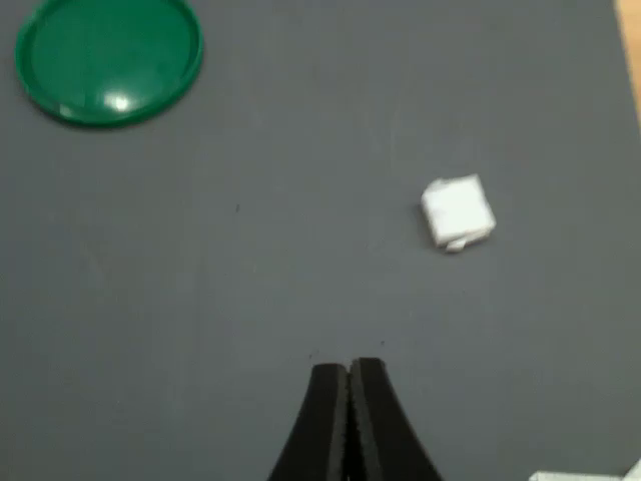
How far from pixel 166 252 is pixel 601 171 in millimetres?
195

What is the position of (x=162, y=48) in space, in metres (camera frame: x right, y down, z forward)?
(-0.076, -0.092, 0.295)

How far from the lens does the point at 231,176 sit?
0.896ft

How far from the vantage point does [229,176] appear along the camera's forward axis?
0.27m

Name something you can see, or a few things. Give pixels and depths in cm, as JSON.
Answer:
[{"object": "lid", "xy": [110, 59], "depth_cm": 29.3}, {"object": "terminal", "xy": [458, 212], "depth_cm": 25.5}]

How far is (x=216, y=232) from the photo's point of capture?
0.863ft

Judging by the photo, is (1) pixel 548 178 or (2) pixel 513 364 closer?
(2) pixel 513 364

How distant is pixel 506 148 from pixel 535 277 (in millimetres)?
61

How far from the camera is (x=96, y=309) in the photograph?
0.823 ft

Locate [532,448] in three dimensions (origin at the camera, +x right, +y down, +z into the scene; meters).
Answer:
(0.080, 0.079, 0.232)

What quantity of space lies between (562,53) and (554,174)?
0.222 feet

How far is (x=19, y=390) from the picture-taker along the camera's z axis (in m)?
0.24

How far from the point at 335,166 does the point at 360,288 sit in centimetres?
5.8

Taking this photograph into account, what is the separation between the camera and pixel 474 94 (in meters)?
0.29

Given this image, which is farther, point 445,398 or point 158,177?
point 158,177

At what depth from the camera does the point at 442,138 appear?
280mm

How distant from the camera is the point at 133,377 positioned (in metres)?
0.24
